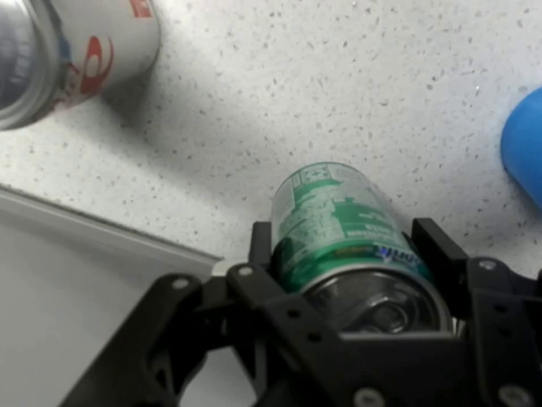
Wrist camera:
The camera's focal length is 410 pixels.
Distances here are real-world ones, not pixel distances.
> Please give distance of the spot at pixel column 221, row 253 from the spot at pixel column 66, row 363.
The actual distance between the spot at pixel column 221, row 253 and the spot at pixel column 66, row 363 is close to 14.5 centimeters.
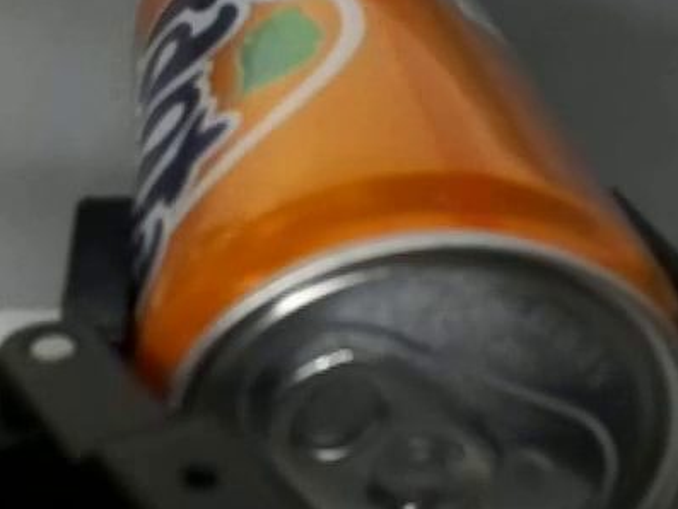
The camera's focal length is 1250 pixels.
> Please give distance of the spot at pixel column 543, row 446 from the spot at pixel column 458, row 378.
The actual distance between the spot at pixel column 543, row 446 and the spot at pixel column 458, row 378 is close to 1.3 centimeters.
